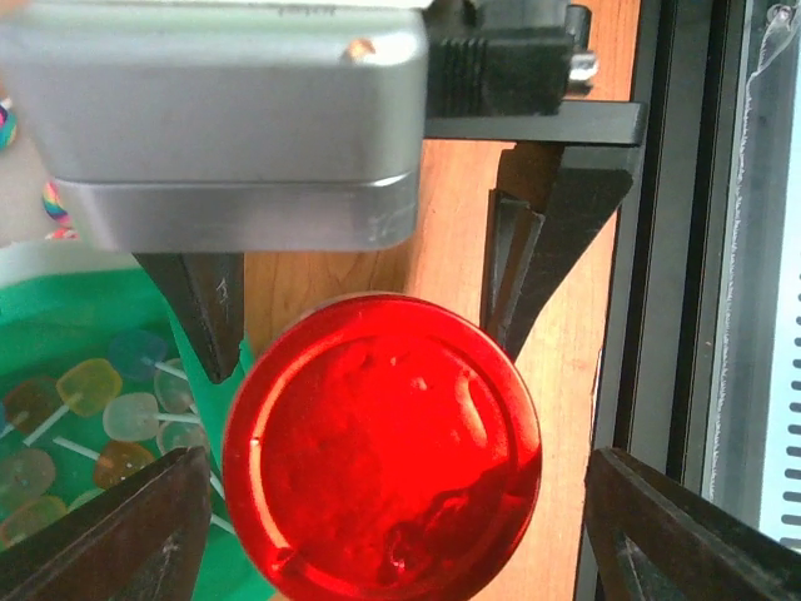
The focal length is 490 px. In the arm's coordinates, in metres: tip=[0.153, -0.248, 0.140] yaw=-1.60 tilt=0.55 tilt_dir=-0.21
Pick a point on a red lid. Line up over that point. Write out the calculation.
Red lid: pixel (382, 457)
Where the gripper would land: (397, 475)
Offset right in the image ≈ -0.003 m
Offset up in the image ≈ 0.004 m
Image right, in the arm's axes = (cos(yaw), sin(yaw)) = (cos(-1.60), sin(-1.60)) = (-0.029, -1.000)
Image up, in the arm's axes = (-sin(yaw), cos(yaw)) = (1.000, -0.029)
Move = offset right × image right + offset up × image up = -0.003 × (-0.029, -1.000) + 0.004 × (1.000, -0.029) = (0.004, 0.003) m
Target = tip + move = (0.153, -0.248) + (0.004, 0.003) = (0.157, -0.245) m
Distance to move = √(0.004² + 0.003²) = 0.005 m
Lined up to begin with (within 0.02 m)? 0.005 < 0.02, so yes
